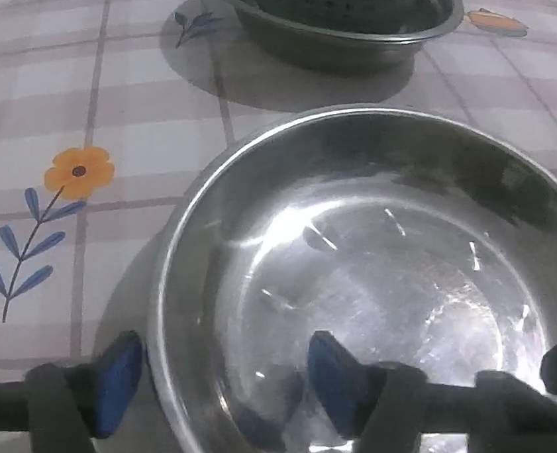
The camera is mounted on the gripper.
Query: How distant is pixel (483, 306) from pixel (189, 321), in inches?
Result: about 4.8 in
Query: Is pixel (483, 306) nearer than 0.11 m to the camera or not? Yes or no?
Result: no
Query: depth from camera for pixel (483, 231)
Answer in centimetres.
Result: about 21.2 cm
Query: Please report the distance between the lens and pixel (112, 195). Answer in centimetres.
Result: about 22.3 cm
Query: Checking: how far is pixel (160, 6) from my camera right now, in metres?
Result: about 0.338 m
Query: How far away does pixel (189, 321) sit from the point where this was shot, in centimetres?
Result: about 16.2 cm
